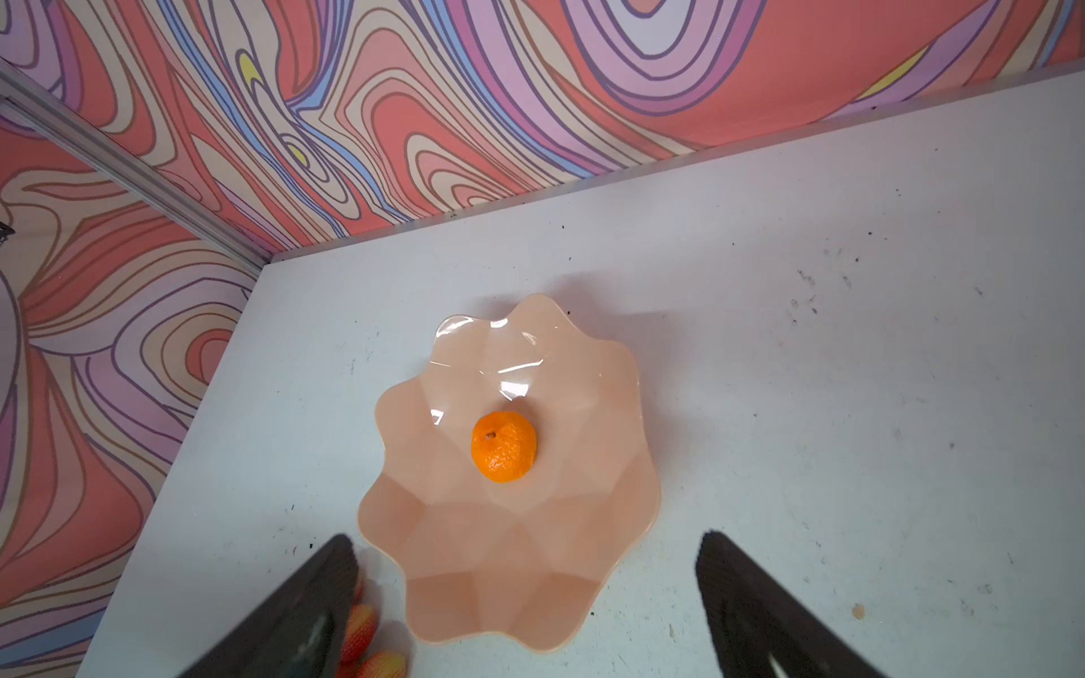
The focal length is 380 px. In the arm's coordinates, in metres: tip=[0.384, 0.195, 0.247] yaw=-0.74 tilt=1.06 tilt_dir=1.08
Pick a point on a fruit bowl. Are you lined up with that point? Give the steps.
Fruit bowl: at (506, 554)
Where the gripper would land, going straight down: (646, 570)
Gap right in the picture ≈ -0.105 m
Gap up in the picture ≈ 0.011 m
Picture right, in the arm's axes = (cos(yaw), sin(yaw)) = (cos(-0.74), sin(-0.74)) = (0.738, -0.674)
Picture up, in the arm's axes = (-sin(yaw), cos(yaw)) = (0.674, 0.738)
Move = gap right × picture right + gap up × picture up = -0.105 × (0.738, -0.674) + 0.011 × (0.674, 0.738) = (-0.070, 0.079) m
Target = tip + move = (0.384, 0.195) + (-0.070, 0.079) = (0.314, 0.274) m
Length of the move = √((-0.070)² + 0.079²) = 0.106 m
Lined up (within 0.02 m)? 0.106 ≥ 0.02, so no
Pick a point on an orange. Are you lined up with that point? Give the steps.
Orange: at (503, 439)
Where the gripper would land, going straight down: (646, 570)
Gap right in the picture ≈ -0.096 m
Gap up in the picture ≈ 0.091 m
Picture right, in the arm's axes = (cos(yaw), sin(yaw)) = (cos(-0.74), sin(-0.74)) = (0.738, -0.674)
Picture up, in the arm's axes = (-sin(yaw), cos(yaw)) = (0.674, 0.738)
Move = gap right × picture right + gap up × picture up = -0.096 × (0.738, -0.674) + 0.091 × (0.674, 0.738) = (-0.010, 0.132) m
Target = tip + move = (0.384, 0.195) + (-0.010, 0.132) = (0.374, 0.327) m
Length of the move = √((-0.010)² + 0.132²) = 0.132 m
Lined up (within 0.02 m)? 0.132 ≥ 0.02, so no
